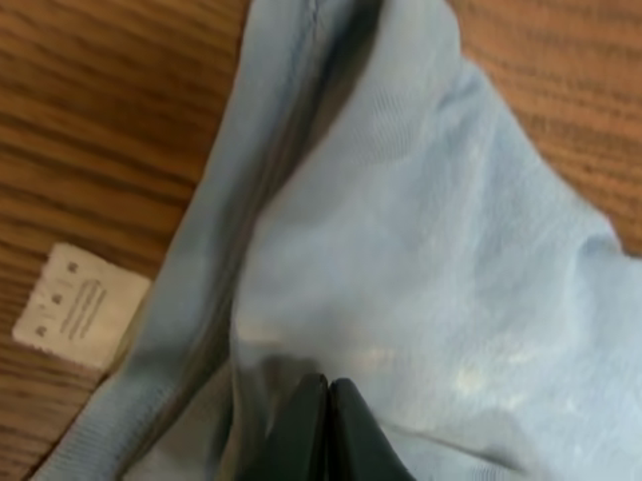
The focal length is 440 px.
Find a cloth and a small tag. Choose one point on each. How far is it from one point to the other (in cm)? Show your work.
Cloth: pixel (396, 261), depth ≈ 10.8 cm
Small tag: pixel (86, 295), depth ≈ 10.6 cm
Offset in the image plane ≈ 7.7 cm
Depth offset = 10.8 - 10.6 = 0.2 cm
Straight-line distance = √(offset in the image plane² + depth offset²) = √(7.7² + 0.2²) = 7.7 cm
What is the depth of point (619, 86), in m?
0.12
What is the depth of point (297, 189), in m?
0.10
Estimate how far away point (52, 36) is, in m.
0.10
